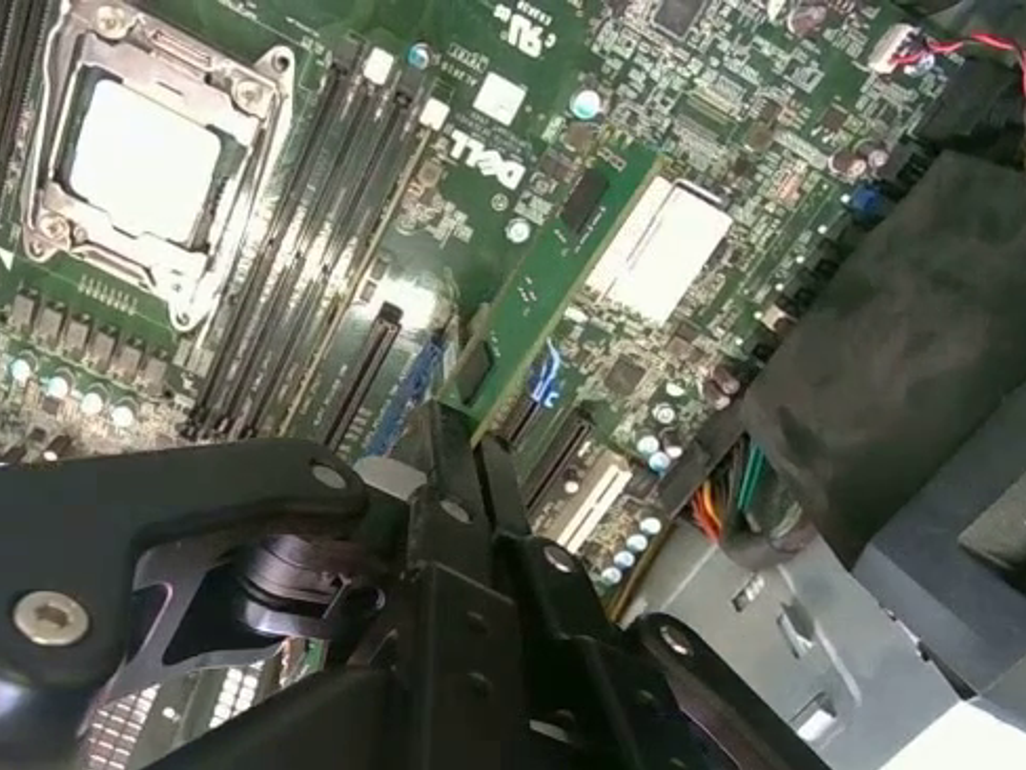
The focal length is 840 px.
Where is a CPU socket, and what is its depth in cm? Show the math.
Pixel: (158, 131)
Edges: (35, 136), (258, 195)
Apparent span = √((258 - 35)² + (195 - 136)²) = 231 px
Real span ≈ 7.6 cm
Distance = focal length · real span / apparent span = 840 · 7.6 / 231 = 27.6 cm
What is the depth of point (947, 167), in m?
0.236
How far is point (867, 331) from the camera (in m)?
0.235
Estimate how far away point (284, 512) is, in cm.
11.0
